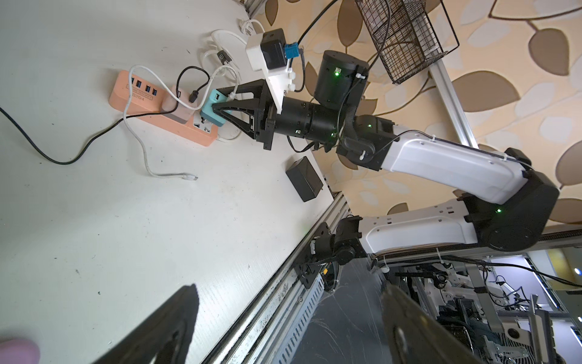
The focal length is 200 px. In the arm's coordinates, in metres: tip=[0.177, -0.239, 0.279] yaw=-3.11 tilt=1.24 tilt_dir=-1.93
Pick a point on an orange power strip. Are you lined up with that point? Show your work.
Orange power strip: pixel (148, 96)
Spot straight below the gripper: (126, 315)
Offset right in the image: about -0.085 m, after correcting for the viewing angle (in raw pixels, the point is right of the landing spot)
Offset up in the image: about 0.269 m
Image right, in the arm's axes = (cos(yaw), sin(yaw)) = (cos(-3.11), sin(-3.11)) = (-1.000, -0.032)
Image up, in the arm's axes = (-sin(yaw), cos(yaw)) = (0.032, -1.000)
Move = offset right * image right + offset up * image up = -0.085 * (-1.000, -0.032) + 0.269 * (0.032, -1.000) = (0.094, -0.266) m
Target = tip + move = (0.177, -0.239) + (0.094, -0.266) = (0.271, -0.505) m
Distance to move = sqrt(0.094^2 + (-0.266)^2) = 0.282 m
Lined up (within 0.02 m)? 0.282 >= 0.02, so no
